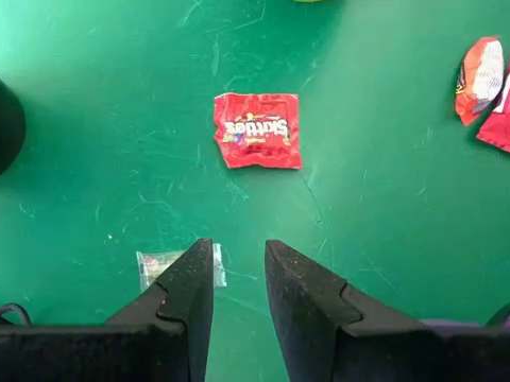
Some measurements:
The width of the red packet at (x=256, y=117) is 75 mm.
The scene depth at the red packet at (x=256, y=117) is 317 mm.
